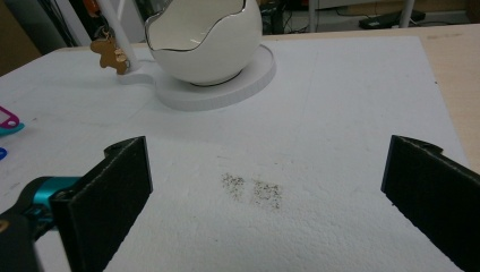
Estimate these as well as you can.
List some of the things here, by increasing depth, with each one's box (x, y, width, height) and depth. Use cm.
1. round white base: [119, 45, 157, 66]; 29.9 cm
2. white ceramic bowl: [145, 0, 117, 85]; 33.6 cm
3. brown gingerbread man figure: [91, 36, 37, 39]; 35.9 cm
4. black power adapter: [359, 10, 67, 19]; 183.5 cm

